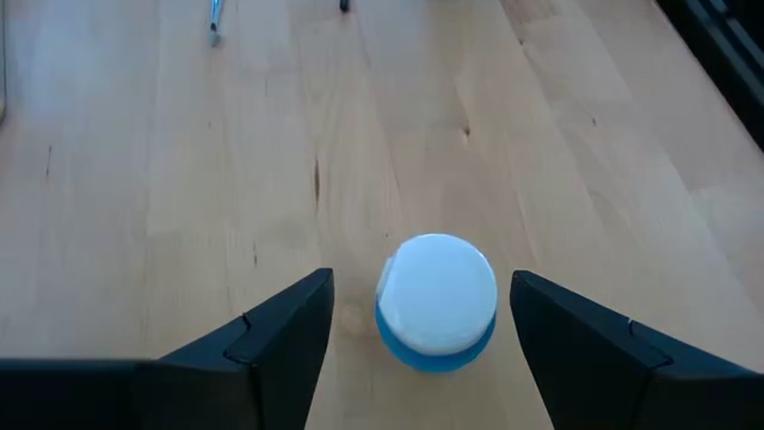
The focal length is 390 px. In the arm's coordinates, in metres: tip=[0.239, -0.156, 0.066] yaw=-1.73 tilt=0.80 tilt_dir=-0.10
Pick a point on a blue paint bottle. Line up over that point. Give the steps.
Blue paint bottle: pixel (435, 300)
Where the gripper would land: (421, 286)
Gap right in the image ≈ 0.002 m
Gap up in the image ≈ -0.009 m
Image right, in the arm's axes = (cos(yaw), sin(yaw)) = (cos(-1.73), sin(-1.73)) = (-0.159, -0.987)
Image up, in the arm's axes = (-sin(yaw), cos(yaw)) = (0.987, -0.159)
Move = gap right · image right + gap up · image up = 0.002 · (-0.159, -0.987) + (-0.009) · (0.987, -0.159) = (-0.009, -0.001) m
Target = tip + move = (0.239, -0.156) + (-0.009, -0.001) = (0.230, -0.157) m
Distance to move = √((-0.009)² + (-0.001)²) = 0.009 m
Lined up to begin with (within 0.02 m)? 0.009 < 0.02, so yes
